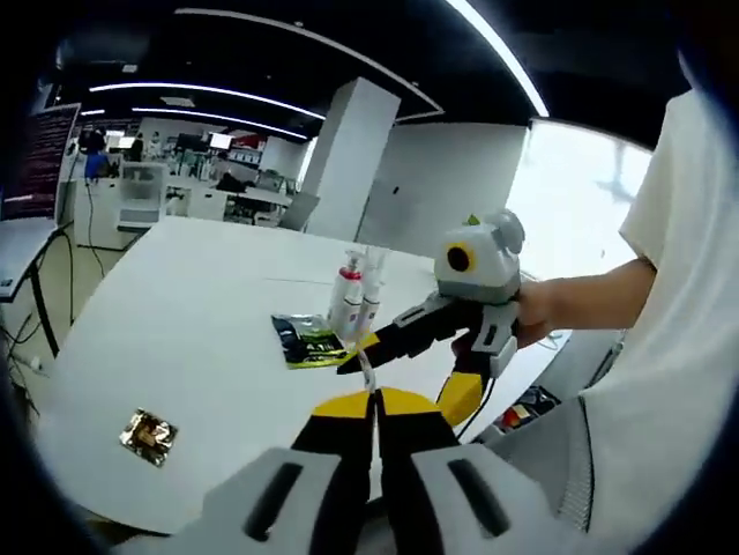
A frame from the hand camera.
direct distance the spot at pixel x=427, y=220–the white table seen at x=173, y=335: 314cm
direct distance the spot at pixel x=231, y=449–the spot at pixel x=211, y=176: 329cm
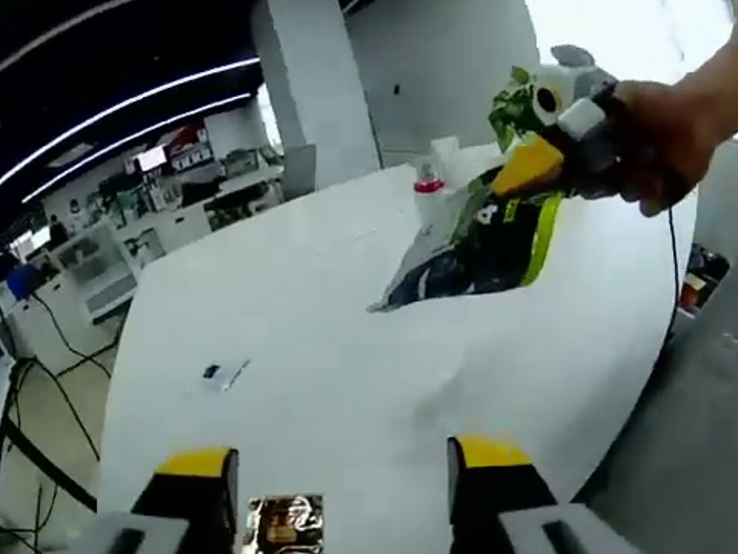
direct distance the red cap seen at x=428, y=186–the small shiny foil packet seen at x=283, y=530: 43cm
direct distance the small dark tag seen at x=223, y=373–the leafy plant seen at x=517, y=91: 118cm
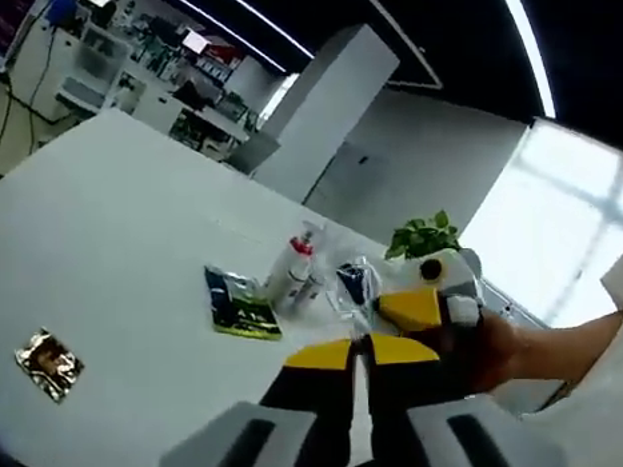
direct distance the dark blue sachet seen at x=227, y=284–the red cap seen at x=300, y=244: 15cm
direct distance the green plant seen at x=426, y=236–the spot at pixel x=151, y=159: 104cm
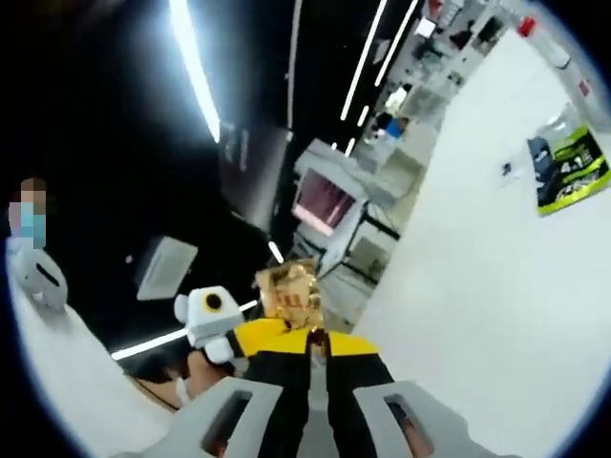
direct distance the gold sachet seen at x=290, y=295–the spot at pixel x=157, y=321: 422cm
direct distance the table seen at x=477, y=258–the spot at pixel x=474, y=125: 42cm
